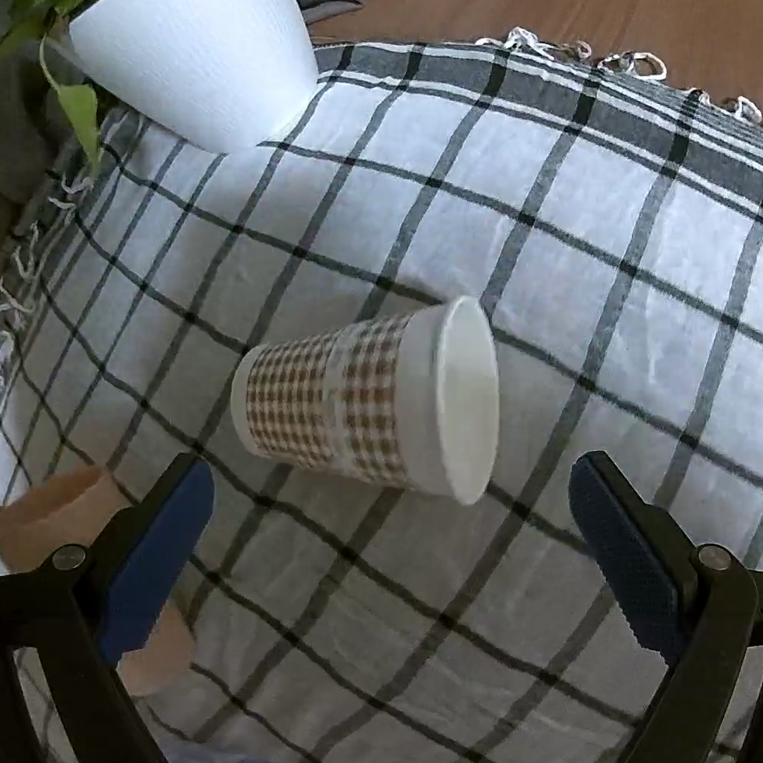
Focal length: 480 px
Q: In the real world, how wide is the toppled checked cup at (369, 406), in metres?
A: Approximately 0.059 m.
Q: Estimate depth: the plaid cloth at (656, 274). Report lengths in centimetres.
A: Approximately 19.2 cm.
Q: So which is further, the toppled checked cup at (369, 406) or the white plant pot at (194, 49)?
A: The white plant pot.
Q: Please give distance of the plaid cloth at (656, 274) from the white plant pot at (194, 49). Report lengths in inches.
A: Approximately 10.1 in.
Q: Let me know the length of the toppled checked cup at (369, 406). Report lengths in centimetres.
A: Approximately 10.5 cm.
